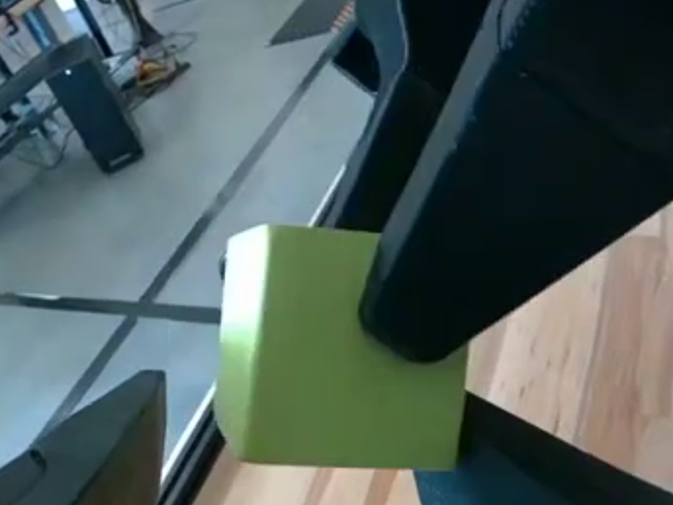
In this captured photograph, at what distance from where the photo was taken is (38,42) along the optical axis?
144.31 inches

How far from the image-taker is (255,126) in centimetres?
329.8

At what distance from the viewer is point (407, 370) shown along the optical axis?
0.09m

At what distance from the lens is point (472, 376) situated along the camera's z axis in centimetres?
47.7

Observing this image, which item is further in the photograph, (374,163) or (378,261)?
(374,163)

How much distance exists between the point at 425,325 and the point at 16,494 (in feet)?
0.17

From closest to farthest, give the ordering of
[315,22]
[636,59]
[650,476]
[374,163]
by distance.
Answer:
[636,59] < [374,163] < [650,476] < [315,22]

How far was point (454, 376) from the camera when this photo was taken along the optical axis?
91 mm

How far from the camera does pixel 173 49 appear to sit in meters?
4.84

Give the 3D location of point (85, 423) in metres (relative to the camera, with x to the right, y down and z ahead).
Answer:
(-0.033, 0.022, 0.077)

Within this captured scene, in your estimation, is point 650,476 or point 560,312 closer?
point 650,476

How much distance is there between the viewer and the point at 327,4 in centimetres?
446.2

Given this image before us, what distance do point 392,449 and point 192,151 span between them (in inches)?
133.36

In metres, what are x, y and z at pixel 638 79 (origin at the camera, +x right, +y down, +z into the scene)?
(0.032, -0.018, 0.074)

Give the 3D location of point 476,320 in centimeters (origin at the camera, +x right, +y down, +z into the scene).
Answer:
(1.7, 0.8, 8.1)

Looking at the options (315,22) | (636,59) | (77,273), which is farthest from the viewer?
(315,22)

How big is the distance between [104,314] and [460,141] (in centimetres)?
247.2

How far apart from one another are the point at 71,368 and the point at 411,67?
2279mm

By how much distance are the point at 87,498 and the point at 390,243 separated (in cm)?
4.7

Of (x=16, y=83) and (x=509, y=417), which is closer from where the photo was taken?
(x=509, y=417)

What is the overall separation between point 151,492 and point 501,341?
0.43m

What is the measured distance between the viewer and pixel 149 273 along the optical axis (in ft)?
8.17

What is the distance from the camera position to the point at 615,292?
50.0 cm
